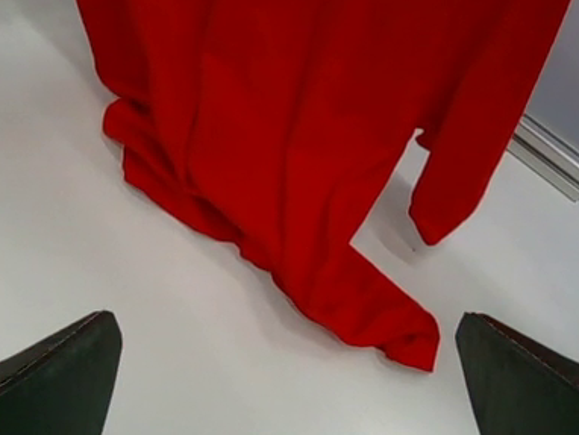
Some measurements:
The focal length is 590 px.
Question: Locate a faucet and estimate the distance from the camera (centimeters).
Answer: not in this picture

Question: How far is the point at [34, 164] from the t-shirt at [281, 82] (centimeters)?
Answer: 22.8

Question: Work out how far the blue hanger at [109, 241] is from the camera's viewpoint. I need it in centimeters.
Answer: not in frame

